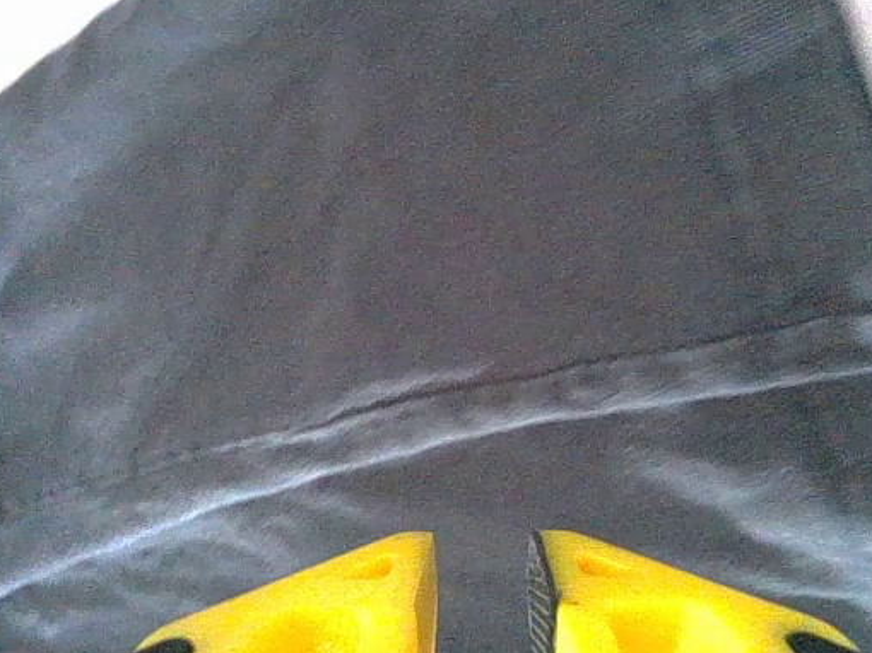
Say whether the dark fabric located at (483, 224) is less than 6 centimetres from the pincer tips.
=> No
